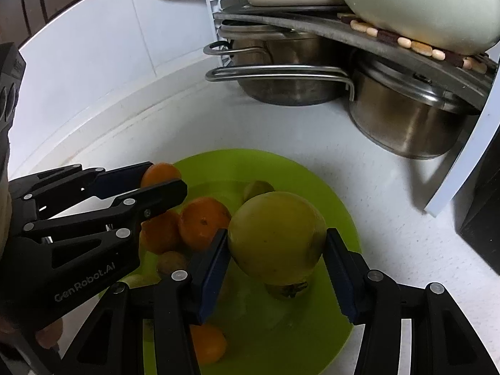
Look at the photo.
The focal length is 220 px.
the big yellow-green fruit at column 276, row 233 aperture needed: 46 millimeters
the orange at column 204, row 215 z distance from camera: 145 millimeters
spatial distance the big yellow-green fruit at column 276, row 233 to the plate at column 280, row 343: 87 millimeters
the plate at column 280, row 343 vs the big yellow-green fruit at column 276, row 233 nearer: the big yellow-green fruit
